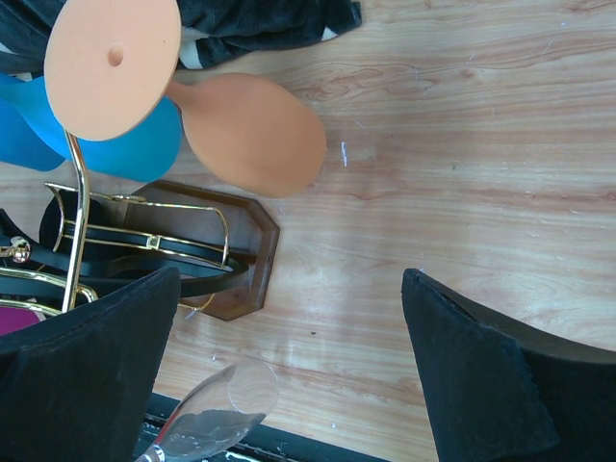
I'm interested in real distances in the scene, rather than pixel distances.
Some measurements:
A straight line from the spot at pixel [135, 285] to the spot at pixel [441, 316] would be 9.5 cm long.
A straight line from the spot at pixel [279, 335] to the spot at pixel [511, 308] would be 22.6 cm long.
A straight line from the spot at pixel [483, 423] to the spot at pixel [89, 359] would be 9.2 cm long.
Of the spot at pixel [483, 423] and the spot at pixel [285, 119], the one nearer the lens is the spot at pixel [483, 423].
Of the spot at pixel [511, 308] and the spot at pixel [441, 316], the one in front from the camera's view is the spot at pixel [441, 316].
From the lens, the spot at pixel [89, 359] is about 8.8 cm away.
